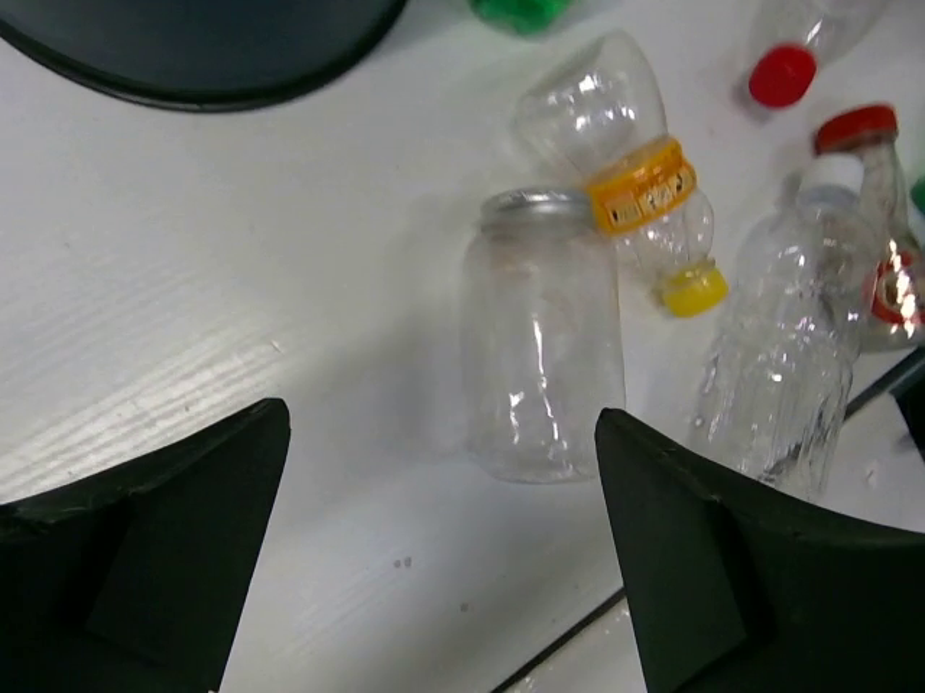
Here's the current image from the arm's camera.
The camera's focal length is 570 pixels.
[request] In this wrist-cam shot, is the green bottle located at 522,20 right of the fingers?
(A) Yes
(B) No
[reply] A
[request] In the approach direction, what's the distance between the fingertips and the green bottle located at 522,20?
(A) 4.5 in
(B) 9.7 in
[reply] B
